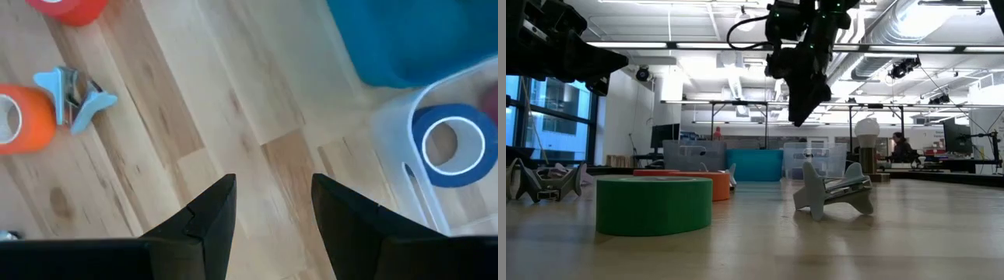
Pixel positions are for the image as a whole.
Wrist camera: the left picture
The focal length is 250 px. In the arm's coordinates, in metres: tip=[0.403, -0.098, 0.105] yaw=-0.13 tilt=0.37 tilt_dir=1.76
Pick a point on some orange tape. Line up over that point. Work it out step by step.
Orange tape: pixel (20, 117)
Where the gripper would land: (281, 160)
Gap right in the image ≈ -0.220 m
Gap up in the image ≈ 0.037 m
Image right, in the arm's axes = (cos(yaw), sin(yaw)) = (cos(-0.13), sin(-0.13)) = (0.992, -0.130)
Image up, in the arm's axes = (-sin(yaw), cos(yaw)) = (0.130, 0.992)
Move = gap right · image right + gap up · image up = -0.220 · (0.992, -0.130) + 0.037 · (0.130, 0.992) = (-0.213, 0.065) m
New position = tip + move = (0.403, -0.098) + (-0.213, 0.065) = (0.190, -0.033) m
Length of the move = √((-0.213)² + 0.065²) = 0.223 m
Lined up already (within 0.02 m)? 0.223 ≥ 0.02, so no
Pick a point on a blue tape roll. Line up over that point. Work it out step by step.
Blue tape roll: pixel (447, 144)
Where the gripper would land: (281, 160)
Gap right in the image ≈ 0.139 m
Gap up in the image ≈ 0.015 m
Image right, in the arm's axes = (cos(yaw), sin(yaw)) = (cos(-0.13), sin(-0.13)) = (0.992, -0.130)
Image up, in the arm's axes = (-sin(yaw), cos(yaw)) = (0.130, 0.992)
Move = gap right · image right + gap up · image up = 0.139 · (0.992, -0.130) + 0.015 · (0.130, 0.992) = (0.140, -0.003) m
New position = tip + move = (0.403, -0.098) + (0.140, -0.003) = (0.543, -0.101) m
Length of the move = √(0.140² + (-0.003)²) = 0.140 m
Lined up already (within 0.02 m)? 0.140 ≥ 0.02, so no
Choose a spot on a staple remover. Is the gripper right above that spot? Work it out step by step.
Staple remover: pixel (74, 98)
Where the gripper would land: (281, 160)
Gap right in the image ≈ -0.184 m
Gap up in the image ≈ 0.055 m
Image right, in the arm's axes = (cos(yaw), sin(yaw)) = (cos(-0.13), sin(-0.13)) = (0.992, -0.130)
Image up, in the arm's axes = (-sin(yaw), cos(yaw)) = (0.130, 0.992)
Move = gap right · image right + gap up · image up = -0.184 · (0.992, -0.130) + 0.055 · (0.130, 0.992) = (-0.175, 0.078) m
New position = tip + move = (0.403, -0.098) + (-0.175, 0.078) = (0.228, -0.020) m
Length of the move = √((-0.175)² + 0.078²) = 0.192 m
Lined up (within 0.02 m)? 0.192 ≥ 0.02, so no
